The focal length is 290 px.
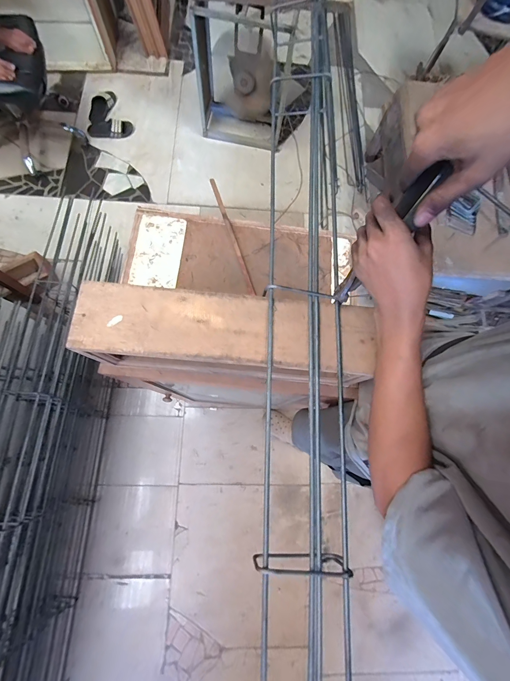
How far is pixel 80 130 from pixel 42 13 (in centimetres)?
68.5

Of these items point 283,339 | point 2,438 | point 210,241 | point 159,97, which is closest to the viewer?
point 283,339

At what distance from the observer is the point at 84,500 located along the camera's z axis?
1.238 meters

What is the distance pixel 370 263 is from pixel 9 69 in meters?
2.018

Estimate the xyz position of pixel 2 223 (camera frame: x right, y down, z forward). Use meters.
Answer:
(-1.416, -0.657, 1.640)

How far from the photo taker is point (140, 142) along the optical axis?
5.957 ft

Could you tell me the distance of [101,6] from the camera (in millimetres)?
1734

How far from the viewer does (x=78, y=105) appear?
1849mm

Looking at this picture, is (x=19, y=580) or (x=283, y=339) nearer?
(x=283, y=339)

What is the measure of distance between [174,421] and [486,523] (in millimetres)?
1319

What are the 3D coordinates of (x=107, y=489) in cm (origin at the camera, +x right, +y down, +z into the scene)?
(-67.0, 67.8, 133.1)

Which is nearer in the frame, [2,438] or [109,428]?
[2,438]

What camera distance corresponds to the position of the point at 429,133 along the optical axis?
245 mm

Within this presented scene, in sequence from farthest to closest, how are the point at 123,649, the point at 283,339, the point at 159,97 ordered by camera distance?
the point at 159,97
the point at 123,649
the point at 283,339

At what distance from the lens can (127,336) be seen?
41.8cm

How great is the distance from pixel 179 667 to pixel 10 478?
1.021 m

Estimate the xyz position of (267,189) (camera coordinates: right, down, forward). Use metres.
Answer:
(0.076, -0.909, 1.764)

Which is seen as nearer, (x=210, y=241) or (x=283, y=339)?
(x=283, y=339)

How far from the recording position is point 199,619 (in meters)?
1.223

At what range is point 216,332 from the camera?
424 millimetres

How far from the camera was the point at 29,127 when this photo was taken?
66.11 inches

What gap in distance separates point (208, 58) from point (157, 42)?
0.723 m

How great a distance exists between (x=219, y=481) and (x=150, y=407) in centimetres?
47.2
